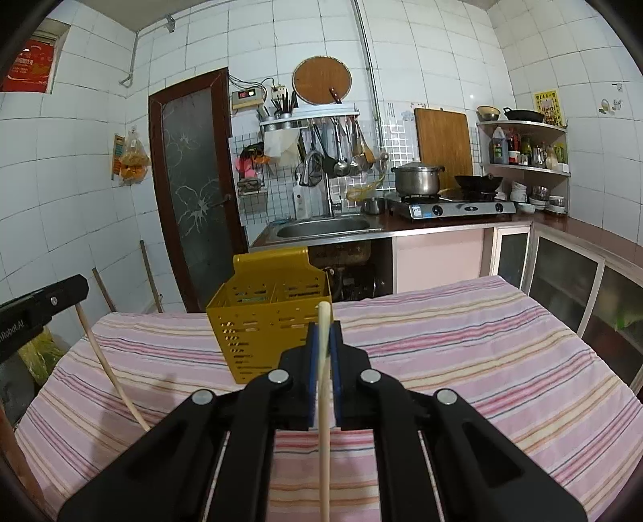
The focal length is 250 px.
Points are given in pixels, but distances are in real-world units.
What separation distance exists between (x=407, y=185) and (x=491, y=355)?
1037 millimetres

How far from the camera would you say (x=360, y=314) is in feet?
1.423

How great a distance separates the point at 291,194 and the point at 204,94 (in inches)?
37.99

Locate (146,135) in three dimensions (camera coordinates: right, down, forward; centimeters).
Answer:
(-127.2, -92.5, 127.4)

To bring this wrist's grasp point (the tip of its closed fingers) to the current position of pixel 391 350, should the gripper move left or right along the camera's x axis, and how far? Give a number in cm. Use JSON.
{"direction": "right", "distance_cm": 10.0}

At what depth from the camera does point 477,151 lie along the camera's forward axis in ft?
4.700

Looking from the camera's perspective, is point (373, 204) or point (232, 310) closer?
point (232, 310)

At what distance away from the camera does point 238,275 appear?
0.334 m

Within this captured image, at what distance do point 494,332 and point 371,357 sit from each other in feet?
0.694

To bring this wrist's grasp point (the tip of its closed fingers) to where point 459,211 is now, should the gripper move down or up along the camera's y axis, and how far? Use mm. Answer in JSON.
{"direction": "up", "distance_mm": 294}

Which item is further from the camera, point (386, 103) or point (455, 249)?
point (386, 103)

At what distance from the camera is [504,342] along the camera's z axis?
29.3 centimetres

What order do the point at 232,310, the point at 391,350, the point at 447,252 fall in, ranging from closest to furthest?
1. the point at 232,310
2. the point at 391,350
3. the point at 447,252

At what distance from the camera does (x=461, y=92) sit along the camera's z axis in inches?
50.34

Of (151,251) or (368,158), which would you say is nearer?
(368,158)

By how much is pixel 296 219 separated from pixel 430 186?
811 mm

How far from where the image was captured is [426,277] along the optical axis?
45.60 inches

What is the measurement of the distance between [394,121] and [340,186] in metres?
0.583

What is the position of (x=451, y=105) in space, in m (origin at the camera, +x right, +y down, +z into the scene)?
(0.915, -1.124, 1.321)

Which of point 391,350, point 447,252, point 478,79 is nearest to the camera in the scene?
point 391,350

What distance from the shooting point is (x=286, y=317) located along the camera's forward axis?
278 mm

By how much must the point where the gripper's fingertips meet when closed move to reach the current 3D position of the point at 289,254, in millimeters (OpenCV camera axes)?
(-45, -49, 200)

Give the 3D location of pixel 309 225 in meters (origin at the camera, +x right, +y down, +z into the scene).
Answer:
(-0.068, -0.202, 1.300)

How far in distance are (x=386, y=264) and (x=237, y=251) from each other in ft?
3.312

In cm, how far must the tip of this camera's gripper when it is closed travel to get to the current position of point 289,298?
22.7

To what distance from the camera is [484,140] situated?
138.9cm

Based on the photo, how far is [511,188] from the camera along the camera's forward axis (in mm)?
1417
